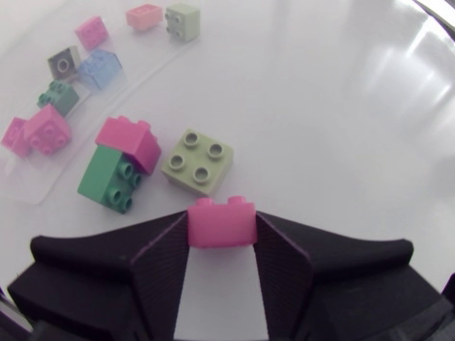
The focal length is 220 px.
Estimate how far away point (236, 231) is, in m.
0.094
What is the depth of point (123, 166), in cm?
11.4
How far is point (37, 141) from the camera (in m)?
0.125
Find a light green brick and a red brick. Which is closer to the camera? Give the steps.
Light green brick: at (199, 161), depth ≈ 12.3 cm
Red brick: at (221, 222), depth ≈ 9.5 cm
Depths: 9.5 < 12.3
Answer: red brick
